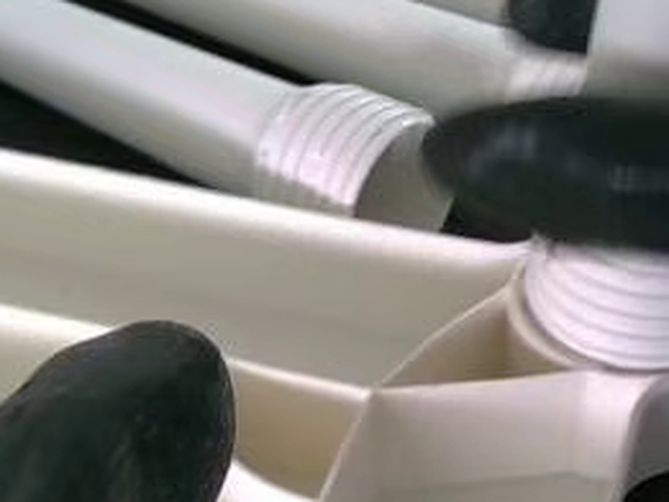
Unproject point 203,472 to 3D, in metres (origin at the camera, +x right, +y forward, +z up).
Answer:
(-0.011, 0.092, -0.020)

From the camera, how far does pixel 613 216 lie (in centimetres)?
16.5

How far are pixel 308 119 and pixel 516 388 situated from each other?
11.0 cm

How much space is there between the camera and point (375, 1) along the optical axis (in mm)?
374

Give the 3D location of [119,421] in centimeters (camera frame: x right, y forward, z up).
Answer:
(-1.6, 7.8, -1.3)

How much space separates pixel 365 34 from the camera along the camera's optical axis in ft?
1.200

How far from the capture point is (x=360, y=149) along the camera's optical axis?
265 millimetres

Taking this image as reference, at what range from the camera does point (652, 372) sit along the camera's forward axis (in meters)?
0.206

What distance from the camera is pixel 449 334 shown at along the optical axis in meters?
0.223

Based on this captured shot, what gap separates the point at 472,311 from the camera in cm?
22.8

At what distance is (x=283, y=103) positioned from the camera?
0.300 metres

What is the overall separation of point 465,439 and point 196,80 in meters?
0.166

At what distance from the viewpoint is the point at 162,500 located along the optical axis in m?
0.082

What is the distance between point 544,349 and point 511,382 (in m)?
0.013

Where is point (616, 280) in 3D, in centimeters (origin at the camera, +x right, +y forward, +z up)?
(5.4, 19.4, -0.6)
